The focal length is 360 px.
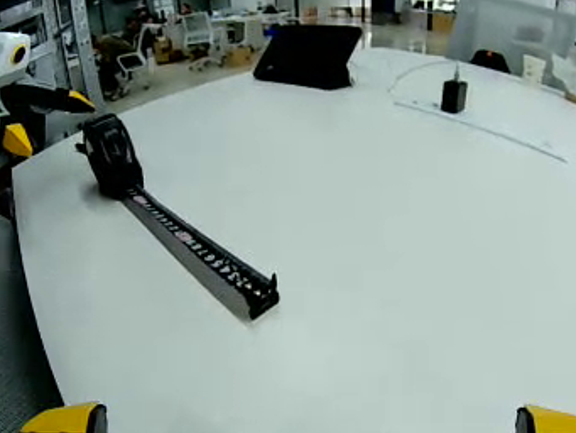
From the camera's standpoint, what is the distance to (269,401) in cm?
17.2

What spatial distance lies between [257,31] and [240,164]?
4.004m

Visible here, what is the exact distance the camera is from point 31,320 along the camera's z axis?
0.816 ft

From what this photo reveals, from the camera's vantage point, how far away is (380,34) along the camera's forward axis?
4665 millimetres

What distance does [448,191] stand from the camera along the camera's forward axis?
0.323 meters

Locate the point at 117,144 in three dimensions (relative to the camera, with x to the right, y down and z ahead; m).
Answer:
(-0.188, -0.080, 0.358)

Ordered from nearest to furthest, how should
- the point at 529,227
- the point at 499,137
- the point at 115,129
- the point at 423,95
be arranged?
the point at 529,227 → the point at 115,129 → the point at 499,137 → the point at 423,95

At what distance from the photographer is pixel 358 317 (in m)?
0.214

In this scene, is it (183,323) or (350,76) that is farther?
(350,76)

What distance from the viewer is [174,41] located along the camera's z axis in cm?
394.8

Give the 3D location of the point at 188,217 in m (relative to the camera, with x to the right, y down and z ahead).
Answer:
(-0.091, 0.000, 0.317)

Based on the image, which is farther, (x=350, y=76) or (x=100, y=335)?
(x=350, y=76)

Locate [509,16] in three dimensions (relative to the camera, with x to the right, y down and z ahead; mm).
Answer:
(742, -705, 917)

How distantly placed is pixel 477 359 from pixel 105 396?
0.728 feet

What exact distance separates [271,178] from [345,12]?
5.884 meters

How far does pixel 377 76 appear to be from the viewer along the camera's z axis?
68.8 centimetres

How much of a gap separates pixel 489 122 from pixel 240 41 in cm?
388.7

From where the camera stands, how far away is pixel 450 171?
354mm

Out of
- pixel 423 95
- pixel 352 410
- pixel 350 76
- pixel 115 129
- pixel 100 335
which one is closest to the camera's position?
pixel 352 410

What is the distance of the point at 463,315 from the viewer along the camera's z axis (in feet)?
0.671

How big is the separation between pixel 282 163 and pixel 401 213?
0.477 ft

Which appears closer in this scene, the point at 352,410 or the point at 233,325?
the point at 352,410

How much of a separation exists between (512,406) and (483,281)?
0.099m
